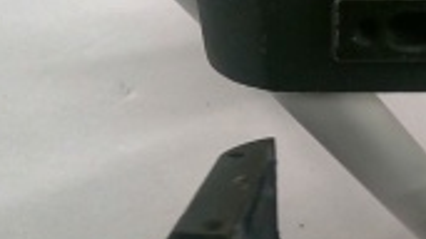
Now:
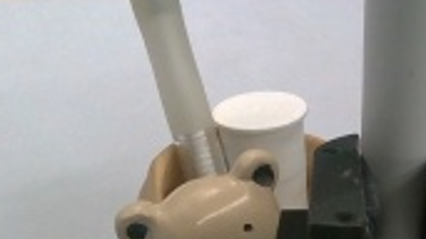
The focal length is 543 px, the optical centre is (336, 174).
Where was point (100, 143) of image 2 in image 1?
out of view
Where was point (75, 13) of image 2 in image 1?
out of view
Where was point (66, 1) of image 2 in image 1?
out of view
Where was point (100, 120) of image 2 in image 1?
out of view
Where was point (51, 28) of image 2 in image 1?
out of view
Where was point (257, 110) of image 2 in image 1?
out of view
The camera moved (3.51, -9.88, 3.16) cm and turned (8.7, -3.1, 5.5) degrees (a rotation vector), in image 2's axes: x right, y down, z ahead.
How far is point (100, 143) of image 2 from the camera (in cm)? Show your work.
Same point in image 1: out of view, so can't triangulate
Depth ~ 24.6 cm
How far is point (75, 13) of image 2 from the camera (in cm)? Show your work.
Same point in image 1: out of view, so can't triangulate
Depth ~ 30.4 cm
